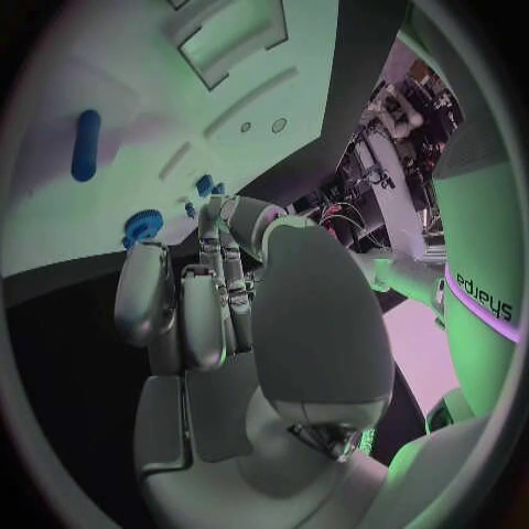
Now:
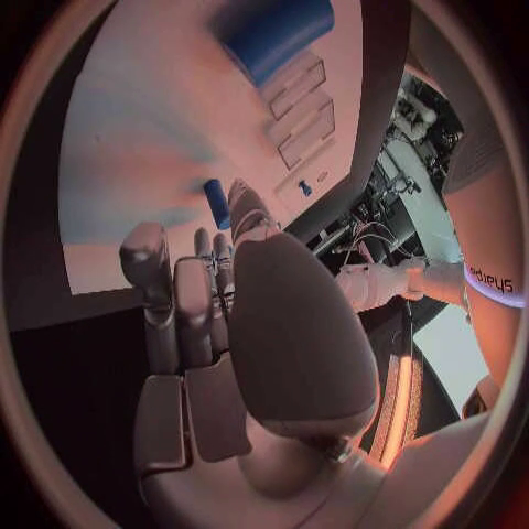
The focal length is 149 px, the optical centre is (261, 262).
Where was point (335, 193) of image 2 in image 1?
[301, 159]
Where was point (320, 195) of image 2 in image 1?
[279, 155]
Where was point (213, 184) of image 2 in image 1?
[87, 117]
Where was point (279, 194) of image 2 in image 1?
[212, 138]
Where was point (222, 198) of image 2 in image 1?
[91, 132]
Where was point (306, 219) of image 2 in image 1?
[264, 186]
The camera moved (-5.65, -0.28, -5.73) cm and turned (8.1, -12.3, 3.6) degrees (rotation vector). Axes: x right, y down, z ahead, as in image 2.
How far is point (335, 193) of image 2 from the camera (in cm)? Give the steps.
In image 1: (301, 159)
Lens distortion: too large to triangulate
Depth by eye ≈ 36.4 cm
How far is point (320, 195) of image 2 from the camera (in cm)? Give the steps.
In image 1: (279, 155)
Lens distortion: too large to triangulate
Depth by eye ≈ 31.7 cm
